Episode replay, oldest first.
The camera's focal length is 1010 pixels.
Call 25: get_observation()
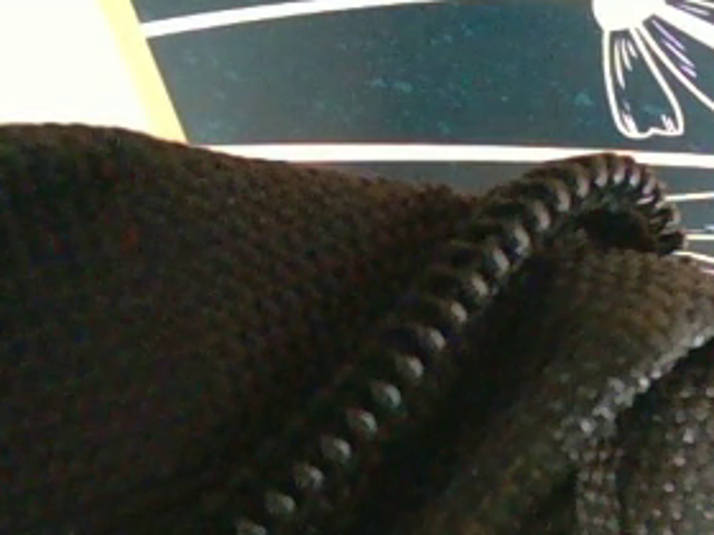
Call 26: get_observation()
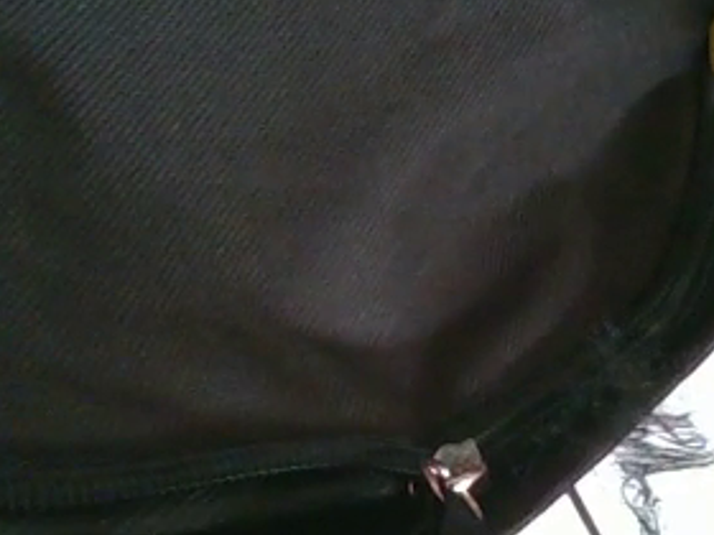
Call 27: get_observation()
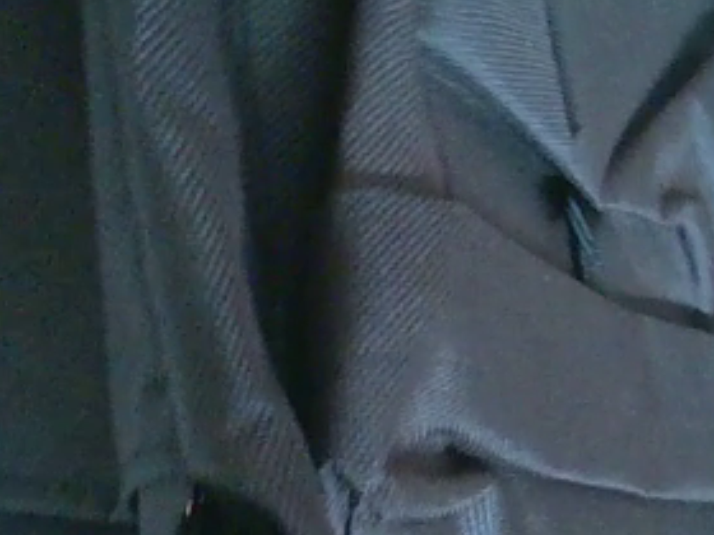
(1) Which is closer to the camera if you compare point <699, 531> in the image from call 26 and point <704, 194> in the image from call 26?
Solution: point <704, 194> in the image from call 26
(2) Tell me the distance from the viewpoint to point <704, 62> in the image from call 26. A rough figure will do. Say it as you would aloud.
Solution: two hundred fifty-six millimetres
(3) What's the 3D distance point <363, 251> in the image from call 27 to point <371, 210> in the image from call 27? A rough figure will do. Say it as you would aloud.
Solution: eight millimetres
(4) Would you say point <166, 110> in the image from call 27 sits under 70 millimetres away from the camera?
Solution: no
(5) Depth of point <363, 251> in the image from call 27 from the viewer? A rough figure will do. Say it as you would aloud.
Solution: one hundred seventy-three millimetres
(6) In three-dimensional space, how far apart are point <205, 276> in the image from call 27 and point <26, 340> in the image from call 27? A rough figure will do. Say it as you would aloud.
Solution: forty-two millimetres
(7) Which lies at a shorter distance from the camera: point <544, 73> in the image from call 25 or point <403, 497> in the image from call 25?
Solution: point <403, 497> in the image from call 25
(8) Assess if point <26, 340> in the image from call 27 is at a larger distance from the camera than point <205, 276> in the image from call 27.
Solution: yes
